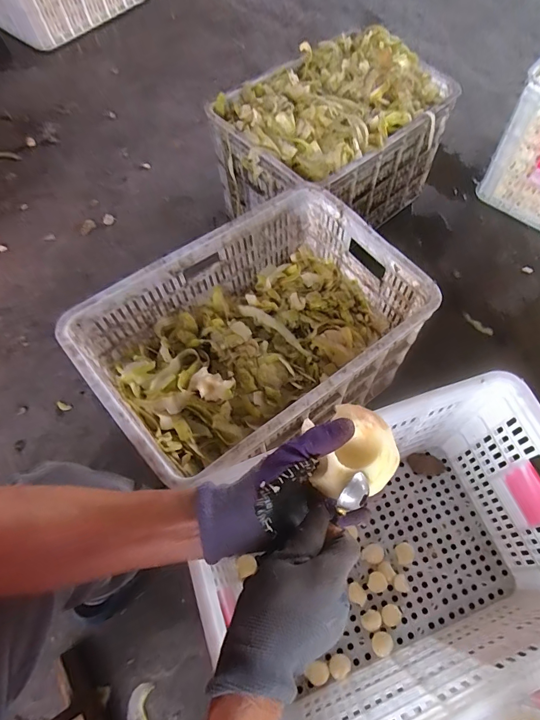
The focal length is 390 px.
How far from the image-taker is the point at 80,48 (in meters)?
1.609

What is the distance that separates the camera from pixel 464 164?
123.4cm

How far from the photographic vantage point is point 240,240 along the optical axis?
75.5 cm

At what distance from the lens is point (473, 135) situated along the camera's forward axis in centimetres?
131.4

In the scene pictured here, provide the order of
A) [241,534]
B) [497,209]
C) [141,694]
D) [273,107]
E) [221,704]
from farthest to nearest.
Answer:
[497,209] > [273,107] > [141,694] > [241,534] > [221,704]

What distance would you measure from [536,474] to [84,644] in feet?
2.650

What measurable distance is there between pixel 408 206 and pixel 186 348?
0.793 meters

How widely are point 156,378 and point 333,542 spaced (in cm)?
50.8

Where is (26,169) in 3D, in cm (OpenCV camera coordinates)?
(-69.1, -53.6, 129.2)

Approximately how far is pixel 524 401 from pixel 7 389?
1.022 meters

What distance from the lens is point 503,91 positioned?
1.385 m

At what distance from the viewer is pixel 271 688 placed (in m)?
0.233

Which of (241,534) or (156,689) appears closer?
(241,534)

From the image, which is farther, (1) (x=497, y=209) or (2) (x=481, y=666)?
(1) (x=497, y=209)

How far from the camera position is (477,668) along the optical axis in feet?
1.413

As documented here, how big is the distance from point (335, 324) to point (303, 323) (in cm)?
6.3

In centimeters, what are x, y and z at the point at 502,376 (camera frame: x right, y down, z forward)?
(34.5, 2.7, 54.3)

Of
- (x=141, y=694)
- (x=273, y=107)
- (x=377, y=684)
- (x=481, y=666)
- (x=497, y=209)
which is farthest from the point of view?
(x=497, y=209)

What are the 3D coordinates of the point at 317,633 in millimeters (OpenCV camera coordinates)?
(33, 192, 250)

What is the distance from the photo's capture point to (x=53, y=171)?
50.00 inches

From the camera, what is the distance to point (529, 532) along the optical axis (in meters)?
0.587

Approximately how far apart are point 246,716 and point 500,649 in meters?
0.433

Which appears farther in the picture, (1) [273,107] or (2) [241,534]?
(1) [273,107]
